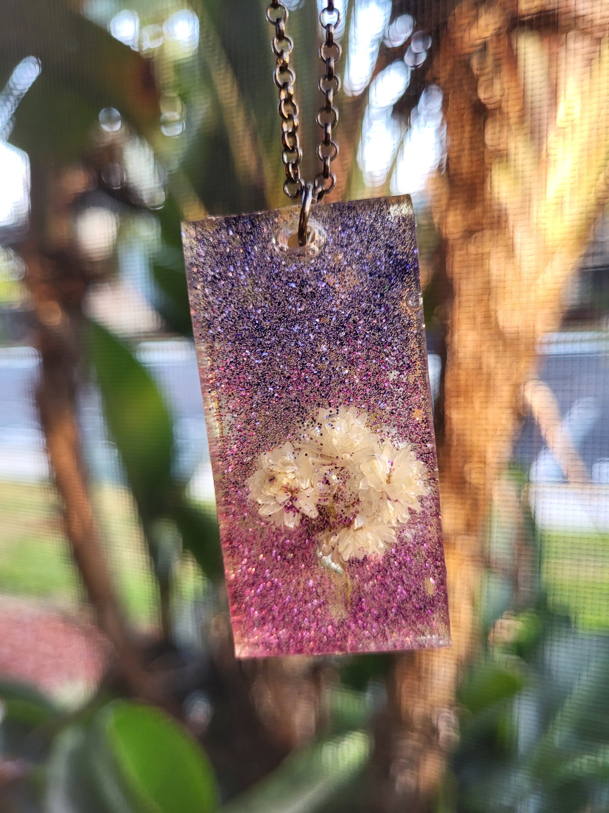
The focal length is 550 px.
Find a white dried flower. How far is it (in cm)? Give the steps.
Pixel: (342, 484)
Opposite edges: (256, 471), (425, 494)
Size in pixels = sqrt((425 - 256)^2 + (494 - 471)^2) = 171 px
True size: about 1.6 cm
Distance = focal length * true size / size in pixels = 550 * 1.6 / 171 = 5.1 cm
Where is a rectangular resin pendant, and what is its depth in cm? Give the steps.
Pixel: (320, 428)
Opposite edges: (297, 206), (346, 652)
Size in pixels = sqrt((346 - 297)^2 + (652 - 206)^2) = 449 px
True size: about 4.4 cm
Distance = focal length * true size / size in pixels = 550 * 4.4 / 449 = 5.4 cm
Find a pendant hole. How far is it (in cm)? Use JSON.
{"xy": [291, 240], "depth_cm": 5.3}
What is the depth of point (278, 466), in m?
0.054
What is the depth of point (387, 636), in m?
0.057
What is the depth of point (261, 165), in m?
0.076
